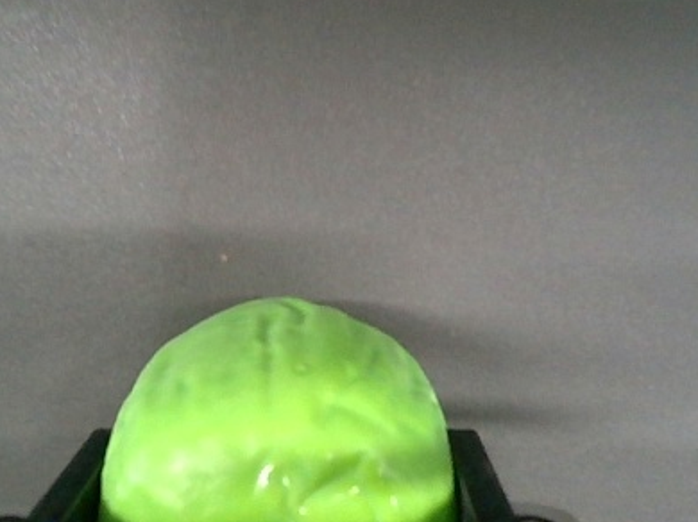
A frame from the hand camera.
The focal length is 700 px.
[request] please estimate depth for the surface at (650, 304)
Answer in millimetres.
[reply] 177 mm
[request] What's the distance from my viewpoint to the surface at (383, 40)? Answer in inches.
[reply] 6.5 in
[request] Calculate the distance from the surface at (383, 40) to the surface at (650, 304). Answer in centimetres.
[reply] 9.3 cm
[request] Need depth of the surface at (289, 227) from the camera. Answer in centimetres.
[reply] 17.0 cm
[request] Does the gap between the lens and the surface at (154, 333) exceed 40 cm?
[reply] nope
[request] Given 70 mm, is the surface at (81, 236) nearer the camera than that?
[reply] nope
